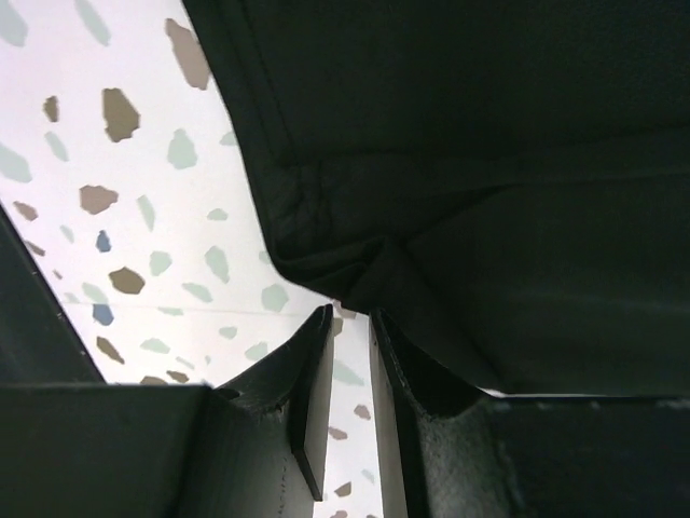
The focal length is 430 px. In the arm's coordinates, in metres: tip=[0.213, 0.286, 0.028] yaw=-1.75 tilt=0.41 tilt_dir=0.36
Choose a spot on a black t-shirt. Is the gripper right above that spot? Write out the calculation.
Black t-shirt: pixel (485, 140)
Where the gripper would land: (354, 304)
Error right in the picture ~ 0.038 m
Error up in the picture ~ 0.060 m
Picture right, in the arm's axes = (cos(yaw), sin(yaw)) = (cos(-1.75), sin(-1.75)) = (-0.178, -0.984)
Picture up, in the arm's axes = (-sin(yaw), cos(yaw)) = (0.984, -0.178)
Move = error right * picture right + error up * picture up = 0.038 * (-0.178, -0.984) + 0.060 * (0.984, -0.178) = (0.052, -0.048) m
Target = tip + move = (0.213, 0.286) + (0.052, -0.048) = (0.265, 0.238) m
Distance to move = sqrt(0.052**2 + (-0.048)**2) = 0.071 m
Lined up (within 0.02 m)? 0.071 >= 0.02, so no
